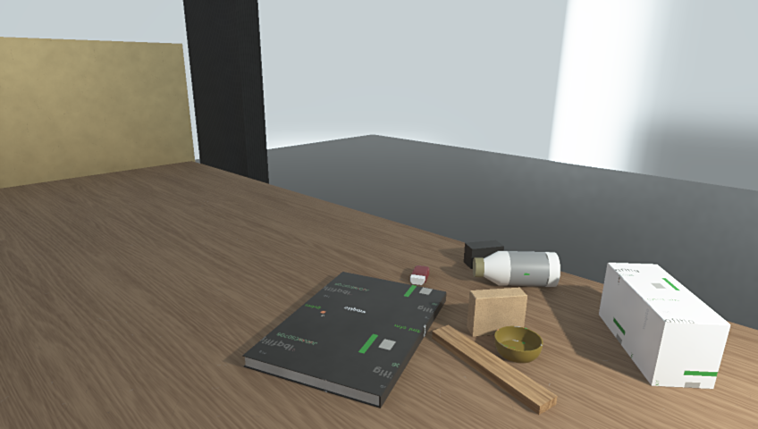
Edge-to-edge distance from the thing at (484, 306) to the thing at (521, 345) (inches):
0.4
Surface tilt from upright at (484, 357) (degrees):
90
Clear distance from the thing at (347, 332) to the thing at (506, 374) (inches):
0.4
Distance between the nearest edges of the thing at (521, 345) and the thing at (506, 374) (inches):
0.5
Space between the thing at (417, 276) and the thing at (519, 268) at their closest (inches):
2.7
